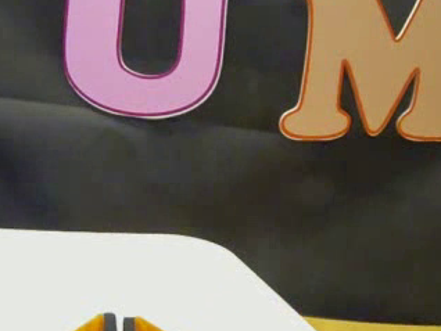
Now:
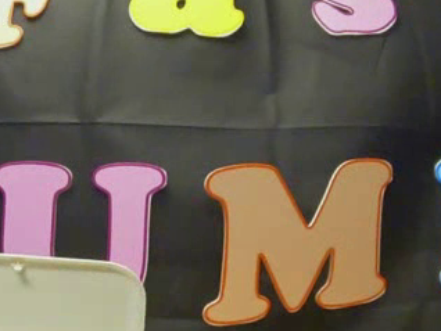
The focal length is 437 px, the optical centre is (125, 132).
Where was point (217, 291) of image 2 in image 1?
[296, 98]
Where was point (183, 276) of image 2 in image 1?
[260, 80]
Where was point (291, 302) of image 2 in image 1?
[372, 123]
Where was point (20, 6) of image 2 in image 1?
out of view
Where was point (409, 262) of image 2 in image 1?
out of view
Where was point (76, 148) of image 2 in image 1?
out of view
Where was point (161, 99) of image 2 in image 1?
out of view
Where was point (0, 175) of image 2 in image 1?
out of view
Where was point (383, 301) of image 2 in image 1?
out of view
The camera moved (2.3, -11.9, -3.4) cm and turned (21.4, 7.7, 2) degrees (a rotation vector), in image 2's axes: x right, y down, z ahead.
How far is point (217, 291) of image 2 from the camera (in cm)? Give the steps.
Same point in image 1: (296, 98)
Lens distortion: too large to triangulate
Depth by eye ≈ 67.8 cm
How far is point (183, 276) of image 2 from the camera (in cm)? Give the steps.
Same point in image 1: (260, 80)
Lens distortion: too large to triangulate
Depth by eye ≈ 69.2 cm
